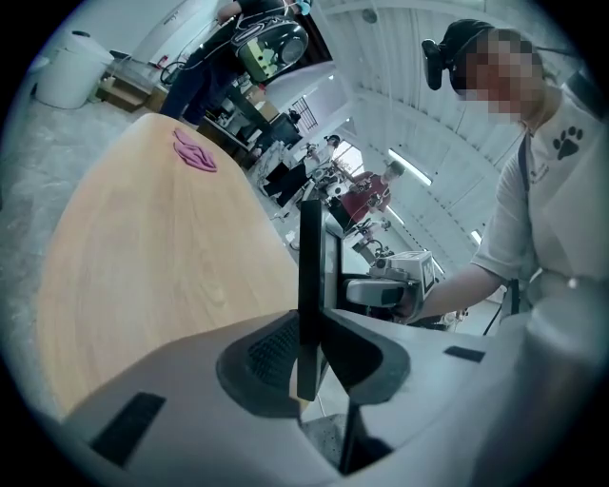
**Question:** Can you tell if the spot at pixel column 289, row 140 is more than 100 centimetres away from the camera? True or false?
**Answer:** true

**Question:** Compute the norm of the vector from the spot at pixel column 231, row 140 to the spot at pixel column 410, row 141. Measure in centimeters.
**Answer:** 316.6 centimetres

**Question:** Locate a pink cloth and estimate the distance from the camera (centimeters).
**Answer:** column 195, row 153, 33.0 centimetres

